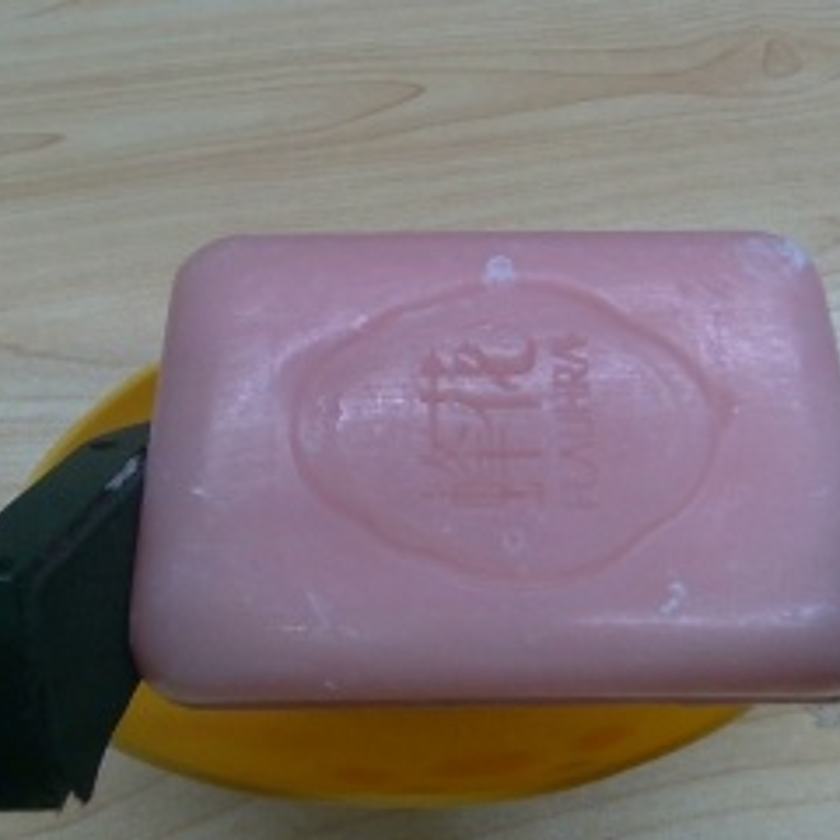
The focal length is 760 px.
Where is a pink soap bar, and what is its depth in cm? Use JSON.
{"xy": [505, 467], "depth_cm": 7.6}
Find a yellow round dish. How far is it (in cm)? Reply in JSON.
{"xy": [411, 743], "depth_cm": 10.1}
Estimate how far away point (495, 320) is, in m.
0.081
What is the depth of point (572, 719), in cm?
10.2
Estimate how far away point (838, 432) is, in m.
0.080
